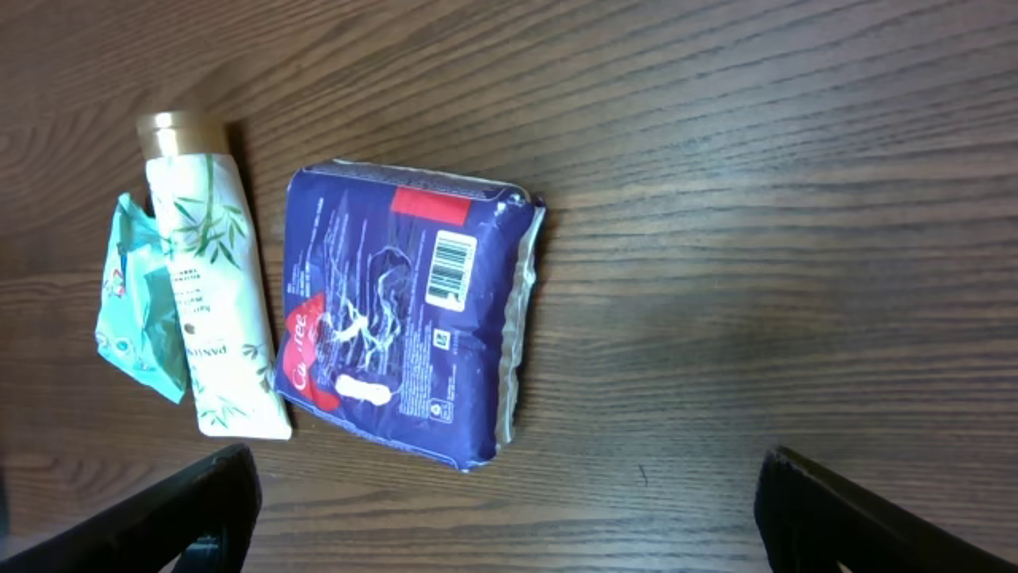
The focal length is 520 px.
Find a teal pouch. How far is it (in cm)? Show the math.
Location: (139, 341)
Endpoints: (113, 216), (148, 386)
Size in pixels = √((148 - 113)² + (386 - 216)²) = 174 px
Physical size ≈ 11.9 cm
Depth = focal length × physical size / size in pixels = 520 × 11.9 / 174 = 35.6 cm
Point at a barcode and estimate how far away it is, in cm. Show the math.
Location: (454, 245)
Endpoints: (443, 307), (457, 235)
Size in pixels = √((457 - 443)² + (307 - 235)²) = 73 px
Physical size ≈ 3.2 cm
Depth = focal length × physical size / size in pixels = 520 × 3.2 / 73 = 22.8 cm
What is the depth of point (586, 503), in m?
0.27
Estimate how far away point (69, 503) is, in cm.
46.4
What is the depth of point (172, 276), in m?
0.32
